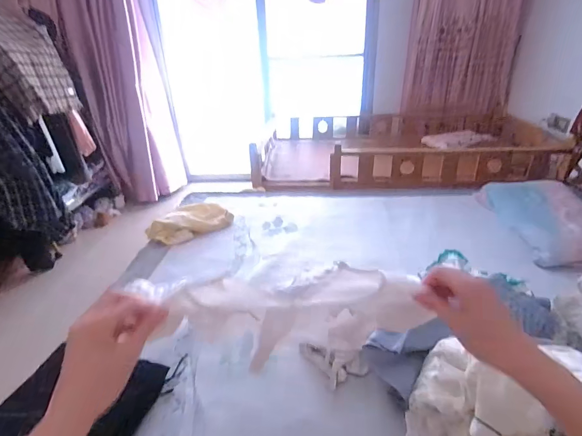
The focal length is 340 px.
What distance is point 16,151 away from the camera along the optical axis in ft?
5.451

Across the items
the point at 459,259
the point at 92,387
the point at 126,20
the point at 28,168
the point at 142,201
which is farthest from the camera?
the point at 142,201

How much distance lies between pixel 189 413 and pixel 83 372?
53.2cm

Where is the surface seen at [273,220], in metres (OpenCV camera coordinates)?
(-0.079, 0.013, 1.534)

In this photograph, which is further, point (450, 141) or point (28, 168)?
point (450, 141)

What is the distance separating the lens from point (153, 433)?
0.721m

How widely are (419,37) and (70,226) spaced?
265.7 cm

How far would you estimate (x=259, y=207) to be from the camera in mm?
1650

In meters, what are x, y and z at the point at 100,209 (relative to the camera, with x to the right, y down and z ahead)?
(-1.463, -0.062, 2.587)

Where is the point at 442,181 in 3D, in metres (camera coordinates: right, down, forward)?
(0.876, -0.211, 1.952)

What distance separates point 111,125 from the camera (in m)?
2.549

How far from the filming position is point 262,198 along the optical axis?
5.719 feet

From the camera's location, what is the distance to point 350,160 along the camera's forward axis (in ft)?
6.506

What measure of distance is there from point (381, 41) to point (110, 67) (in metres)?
1.998

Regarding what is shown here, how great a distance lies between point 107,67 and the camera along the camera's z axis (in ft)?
8.005

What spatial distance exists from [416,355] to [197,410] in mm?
524

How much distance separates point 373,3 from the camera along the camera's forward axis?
8.050 feet

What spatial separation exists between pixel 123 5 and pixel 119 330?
8.679 ft

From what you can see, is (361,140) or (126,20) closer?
(126,20)

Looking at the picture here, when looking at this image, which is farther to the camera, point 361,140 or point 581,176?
point 361,140

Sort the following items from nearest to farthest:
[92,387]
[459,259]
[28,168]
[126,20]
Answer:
[92,387] → [459,259] → [28,168] → [126,20]

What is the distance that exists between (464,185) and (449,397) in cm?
157.3

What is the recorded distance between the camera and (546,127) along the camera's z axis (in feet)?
7.014
